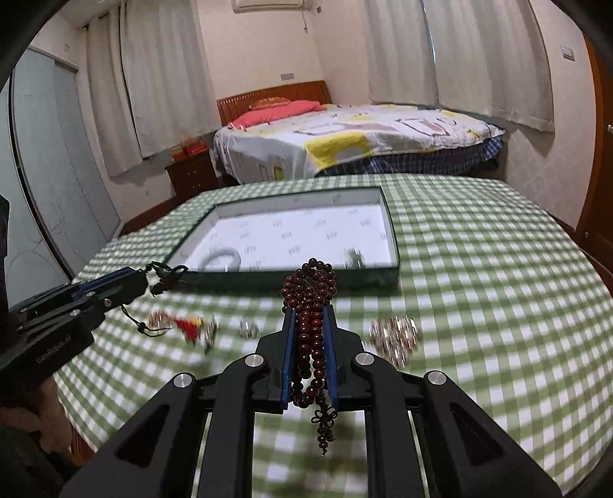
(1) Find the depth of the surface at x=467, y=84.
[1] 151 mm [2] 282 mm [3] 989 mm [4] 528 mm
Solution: 3
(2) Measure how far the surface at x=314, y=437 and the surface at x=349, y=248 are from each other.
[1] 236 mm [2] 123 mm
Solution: 1
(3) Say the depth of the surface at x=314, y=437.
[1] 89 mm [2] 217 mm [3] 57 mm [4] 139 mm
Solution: 4
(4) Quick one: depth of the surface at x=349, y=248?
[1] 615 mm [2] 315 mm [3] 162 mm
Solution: 2
